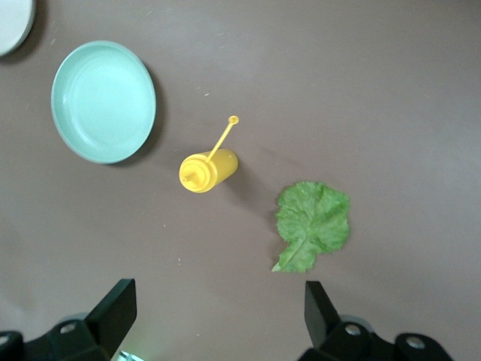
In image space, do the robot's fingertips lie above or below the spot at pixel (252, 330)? above
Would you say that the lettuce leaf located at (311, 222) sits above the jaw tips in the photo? yes
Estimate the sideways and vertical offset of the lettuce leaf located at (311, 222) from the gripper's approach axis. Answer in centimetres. 12.3cm right, then 3.8cm down
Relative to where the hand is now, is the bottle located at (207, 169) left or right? left
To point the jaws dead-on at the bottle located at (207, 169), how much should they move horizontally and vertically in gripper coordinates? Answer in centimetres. 2.7cm left, then 5.4cm up
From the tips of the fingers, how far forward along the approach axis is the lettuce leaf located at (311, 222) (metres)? 0.292m
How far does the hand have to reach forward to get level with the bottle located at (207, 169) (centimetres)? 17.7cm
